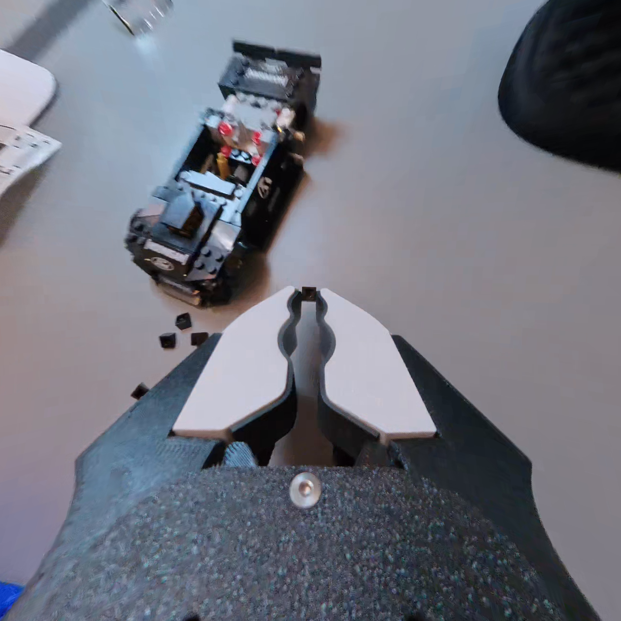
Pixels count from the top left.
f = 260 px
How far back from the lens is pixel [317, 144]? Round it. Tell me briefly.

Roughly 18 centimeters.

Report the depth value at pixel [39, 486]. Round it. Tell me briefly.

Depth: 16 centimeters.

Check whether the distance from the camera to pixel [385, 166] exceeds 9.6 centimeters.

Yep

